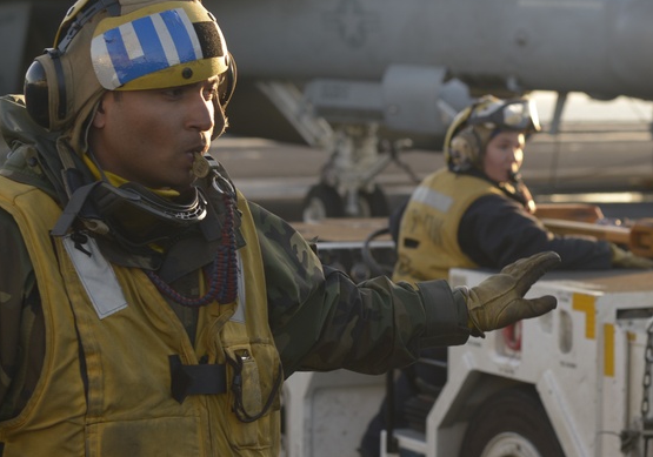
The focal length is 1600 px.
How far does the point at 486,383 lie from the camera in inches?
216

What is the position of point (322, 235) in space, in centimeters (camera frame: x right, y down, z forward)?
(-2, 3, 727)

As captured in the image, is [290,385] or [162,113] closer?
[162,113]

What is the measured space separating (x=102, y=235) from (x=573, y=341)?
8.37 ft

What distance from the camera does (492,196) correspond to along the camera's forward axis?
581 centimetres

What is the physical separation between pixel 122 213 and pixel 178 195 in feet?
0.47

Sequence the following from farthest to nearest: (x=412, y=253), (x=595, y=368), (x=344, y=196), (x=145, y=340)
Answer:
(x=344, y=196) → (x=412, y=253) → (x=595, y=368) → (x=145, y=340)

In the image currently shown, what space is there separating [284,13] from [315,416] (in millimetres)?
9194

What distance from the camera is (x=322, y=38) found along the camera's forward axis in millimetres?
14896

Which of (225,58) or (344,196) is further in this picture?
(344,196)

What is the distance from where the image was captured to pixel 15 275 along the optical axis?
2549 mm

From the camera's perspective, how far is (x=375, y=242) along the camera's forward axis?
6.95m

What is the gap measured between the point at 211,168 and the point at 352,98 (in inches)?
471

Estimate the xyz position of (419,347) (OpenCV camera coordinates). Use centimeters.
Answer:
(18, 23, 304)

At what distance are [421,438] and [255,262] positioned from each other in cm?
304

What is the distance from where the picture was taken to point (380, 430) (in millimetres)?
6056

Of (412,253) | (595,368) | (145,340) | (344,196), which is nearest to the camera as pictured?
(145,340)

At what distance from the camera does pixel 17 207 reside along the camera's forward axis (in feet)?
8.48

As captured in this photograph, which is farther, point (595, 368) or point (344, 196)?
point (344, 196)

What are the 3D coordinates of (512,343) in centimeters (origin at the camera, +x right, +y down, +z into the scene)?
(61, 38, 525)

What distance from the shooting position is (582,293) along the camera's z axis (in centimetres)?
484

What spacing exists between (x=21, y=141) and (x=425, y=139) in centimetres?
1144

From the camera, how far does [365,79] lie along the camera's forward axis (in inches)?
583
